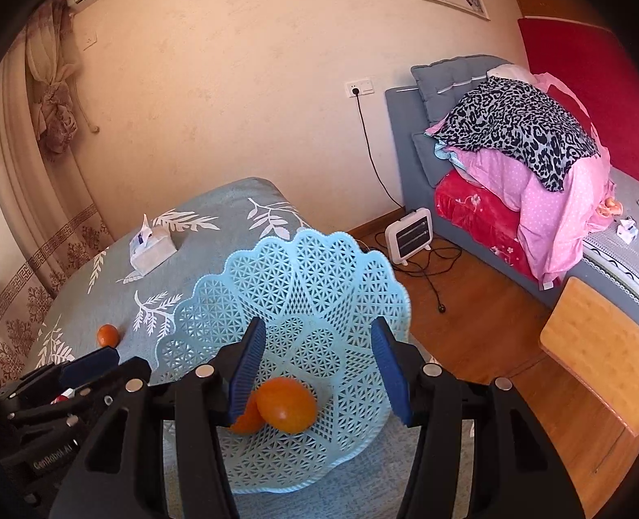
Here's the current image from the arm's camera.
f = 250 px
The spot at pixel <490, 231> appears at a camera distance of 98cm.
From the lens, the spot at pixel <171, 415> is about 6cm away.
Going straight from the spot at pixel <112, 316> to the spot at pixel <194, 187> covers 94cm.
